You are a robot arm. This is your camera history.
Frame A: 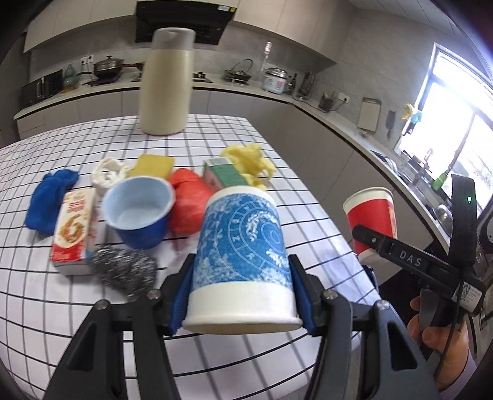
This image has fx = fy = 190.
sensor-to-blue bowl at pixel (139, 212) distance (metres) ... 0.226
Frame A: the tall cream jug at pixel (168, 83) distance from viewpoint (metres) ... 0.308
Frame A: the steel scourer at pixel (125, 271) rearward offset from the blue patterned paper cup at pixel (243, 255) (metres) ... 0.052
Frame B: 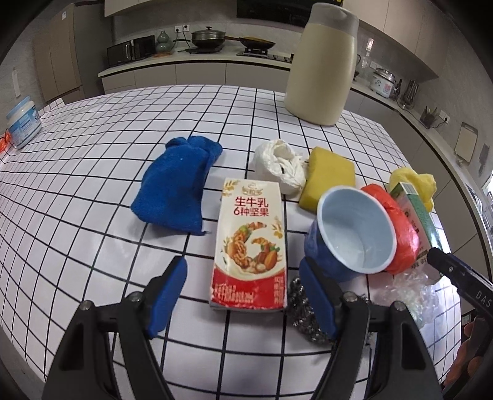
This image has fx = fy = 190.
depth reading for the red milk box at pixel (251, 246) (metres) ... 0.131
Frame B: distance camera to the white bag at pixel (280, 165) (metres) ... 0.203
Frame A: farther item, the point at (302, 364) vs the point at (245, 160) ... point at (245, 160)
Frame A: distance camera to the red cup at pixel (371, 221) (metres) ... 0.168
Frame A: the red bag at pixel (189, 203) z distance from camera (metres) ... 0.199
